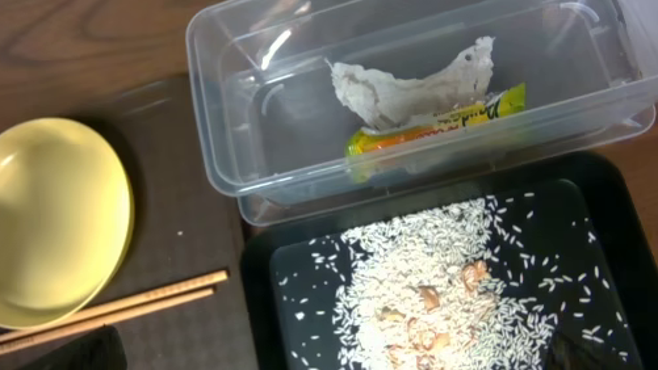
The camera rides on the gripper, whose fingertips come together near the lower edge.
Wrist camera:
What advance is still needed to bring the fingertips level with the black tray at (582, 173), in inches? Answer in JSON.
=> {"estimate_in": 8.8}
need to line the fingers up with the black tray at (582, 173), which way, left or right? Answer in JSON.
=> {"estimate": "right"}
